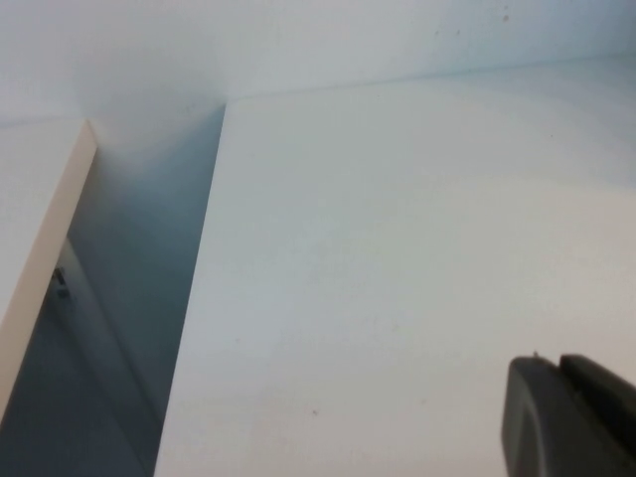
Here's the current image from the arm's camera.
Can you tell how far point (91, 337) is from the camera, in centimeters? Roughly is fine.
Roughly 72 centimeters.
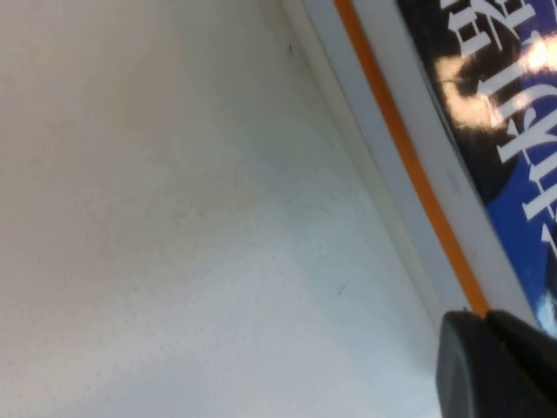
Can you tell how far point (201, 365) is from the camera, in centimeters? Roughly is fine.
Roughly 17 centimeters.
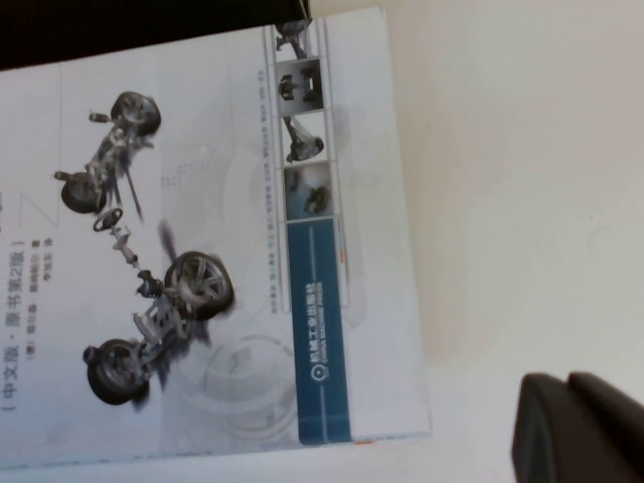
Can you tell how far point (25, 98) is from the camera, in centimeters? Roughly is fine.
Roughly 27 centimeters.
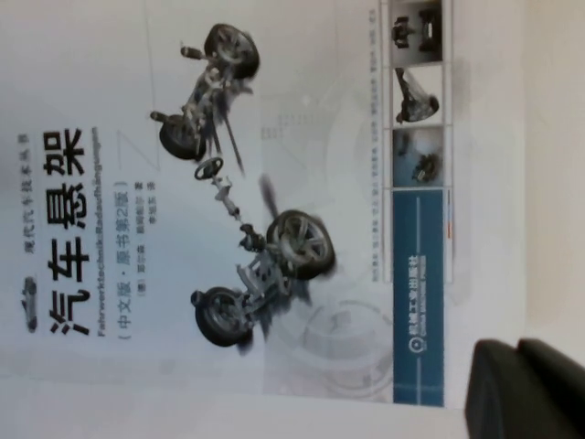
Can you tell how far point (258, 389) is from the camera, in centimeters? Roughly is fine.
Roughly 22 centimeters.
